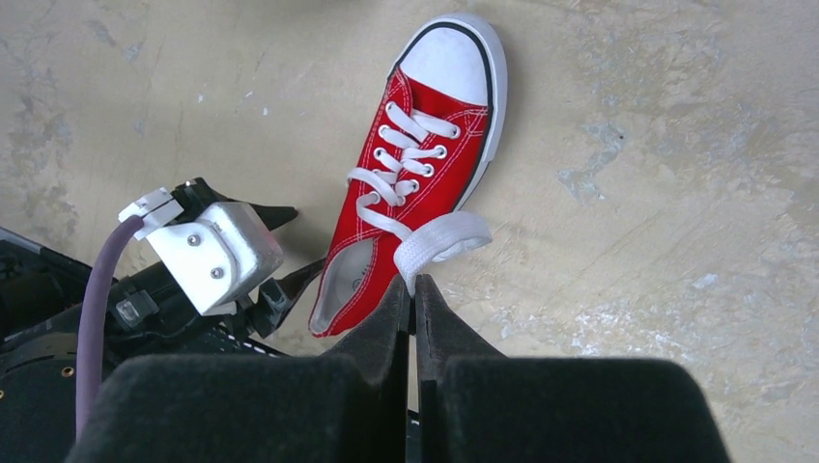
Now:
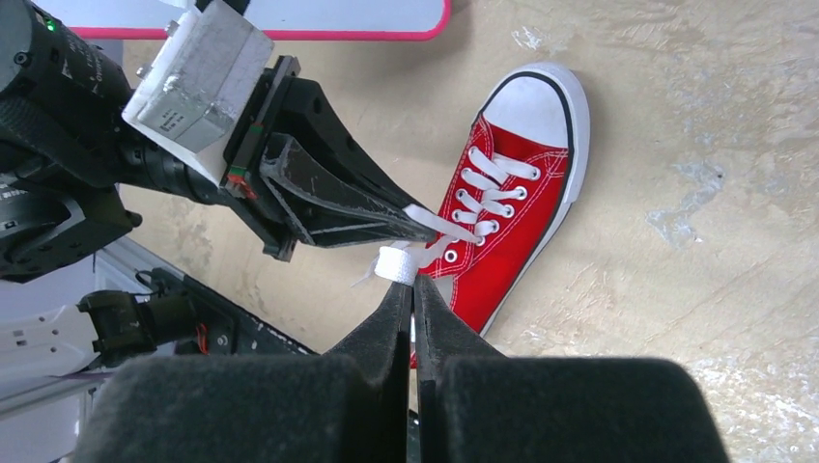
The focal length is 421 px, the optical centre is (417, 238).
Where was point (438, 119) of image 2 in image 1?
[349, 68]
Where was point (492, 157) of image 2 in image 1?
[410, 114]
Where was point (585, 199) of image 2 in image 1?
[501, 157]
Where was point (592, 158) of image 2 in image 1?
[508, 117]
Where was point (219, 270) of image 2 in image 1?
[90, 240]
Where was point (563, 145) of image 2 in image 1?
[483, 102]
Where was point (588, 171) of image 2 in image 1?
[505, 130]
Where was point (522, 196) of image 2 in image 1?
[442, 155]
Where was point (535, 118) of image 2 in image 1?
[455, 73]
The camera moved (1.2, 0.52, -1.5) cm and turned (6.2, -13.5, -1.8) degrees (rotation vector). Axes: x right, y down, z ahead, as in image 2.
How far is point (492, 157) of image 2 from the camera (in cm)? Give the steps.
In image 1: (410, 114)
Lens distortion: small
Without the rotation = (410, 114) rotated by (-6.2, 13.5, 1.8) degrees = (513, 161)
Parallax in x = 513 − 492 = 21 px
Pixels from centre = 513 − 417 = 96 px
Depth = (focal length × move right − pixels from centre × move ahead) ÷ parallax = (421 × 1.2 − 96 × (-1.5)) ÷ 21 = (505.2 − (-144)) ÷ 21 = 649.2 ÷ 21 = 30.9 cm
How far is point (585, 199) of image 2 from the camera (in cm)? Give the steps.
In image 1: (501, 157)
Lens distortion: small
Without the rotation = (501, 157) rotated by (-6.2, 13.5, 1.8) degrees = (611, 204)
Parallax in x = 611 − 585 = 26 px
Pixels from centre = 611 − 417 = 194 px
Depth = (focal length × move right − pixels from centre × move ahead) ÷ parallax = (421 × 1.2 − 194 × (-1.5)) ÷ 26 = (505.2 − (-291)) ÷ 26 = 796.2 ÷ 26 = 30.6 cm
